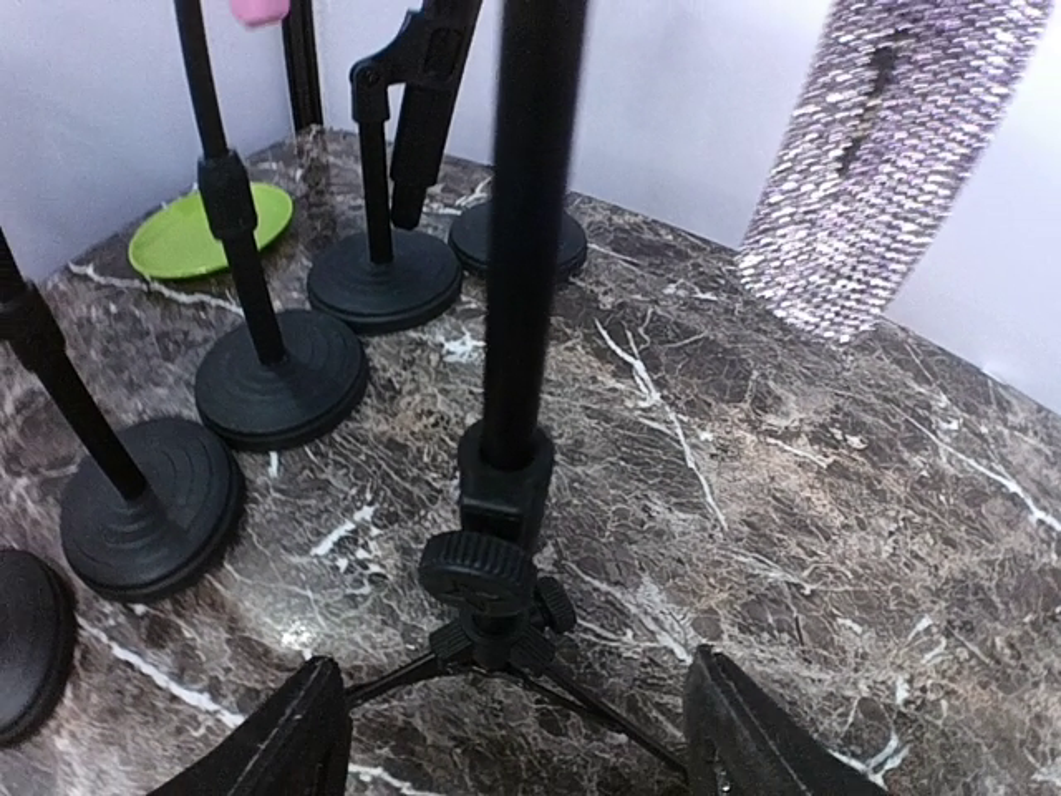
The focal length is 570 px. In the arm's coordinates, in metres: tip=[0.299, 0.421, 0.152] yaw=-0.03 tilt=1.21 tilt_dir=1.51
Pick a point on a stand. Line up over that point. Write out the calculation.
Stand: pixel (285, 377)
Where the gripper would land: (492, 772)
Offset right in the image ≈ -0.122 m
Offset up in the image ≈ 0.194 m
Image right, in the arm's axes = (cos(yaw), sin(yaw)) = (cos(-0.03), sin(-0.03)) = (1.000, -0.030)
Image up, in the arm's axes = (-sin(yaw), cos(yaw)) = (0.030, 1.000)
Move = offset right × image right + offset up × image up = -0.122 × (1.000, -0.030) + 0.194 × (0.030, 1.000) = (-0.116, 0.198) m
Target = tip + move = (0.299, 0.421) + (-0.116, 0.198) = (0.183, 0.619) m
Length of the move = √((-0.116)² + 0.198²) = 0.229 m
Lined up before the move (within 0.02 m)? 0.229 ≥ 0.02, so no
